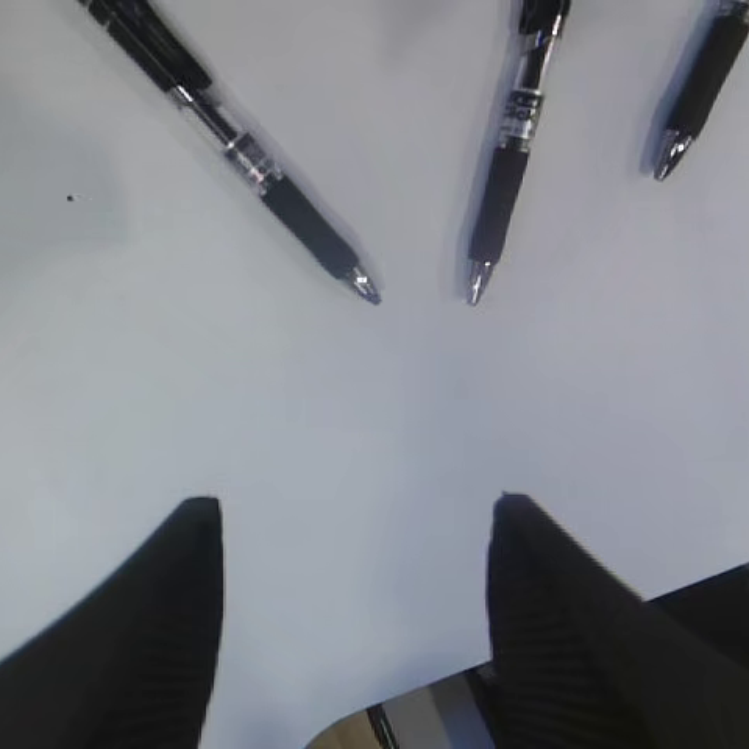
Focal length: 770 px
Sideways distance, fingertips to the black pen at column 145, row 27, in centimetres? Looks like 6.3 centimetres left.
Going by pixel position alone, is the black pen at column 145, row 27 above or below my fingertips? The black pen at column 145, row 27 appears above the fingertips in the frame.
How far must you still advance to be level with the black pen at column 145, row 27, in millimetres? 154 millimetres ahead.
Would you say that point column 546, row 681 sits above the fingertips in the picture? No.
